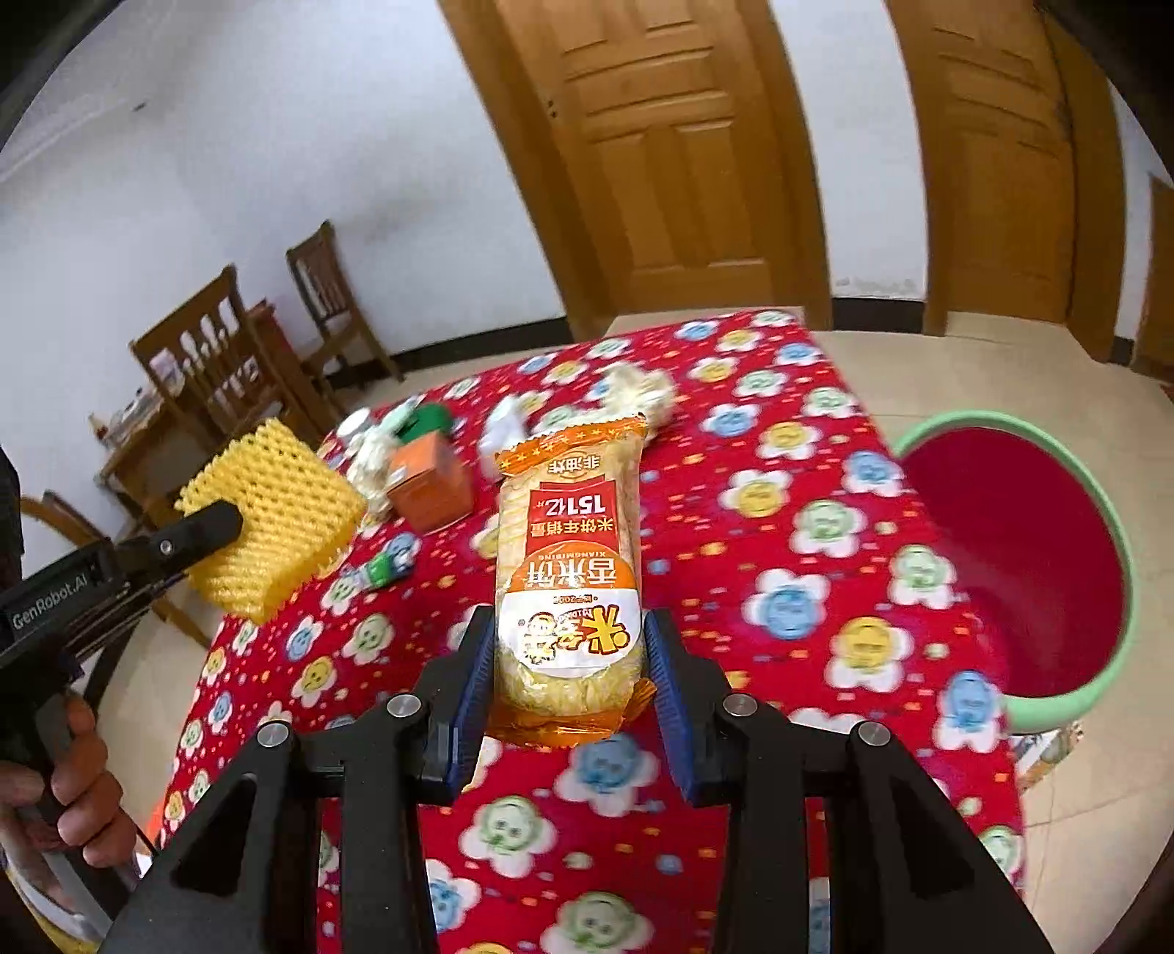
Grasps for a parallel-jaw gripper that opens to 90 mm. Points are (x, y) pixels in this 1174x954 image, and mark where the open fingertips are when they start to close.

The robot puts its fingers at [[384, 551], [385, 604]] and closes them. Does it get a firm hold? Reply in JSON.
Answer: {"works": true}

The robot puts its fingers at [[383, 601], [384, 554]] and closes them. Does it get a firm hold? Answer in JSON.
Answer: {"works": true}

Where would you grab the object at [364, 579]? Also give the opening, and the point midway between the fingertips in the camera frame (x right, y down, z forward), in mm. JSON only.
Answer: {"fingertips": [[383, 547], [387, 610]], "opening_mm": 64, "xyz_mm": [-133, 51, 292]}

